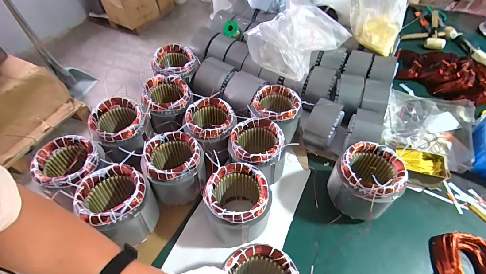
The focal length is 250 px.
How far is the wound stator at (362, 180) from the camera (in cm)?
64.1
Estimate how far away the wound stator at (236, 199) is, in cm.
60.7
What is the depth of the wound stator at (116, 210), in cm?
59.4
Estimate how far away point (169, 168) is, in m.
0.602
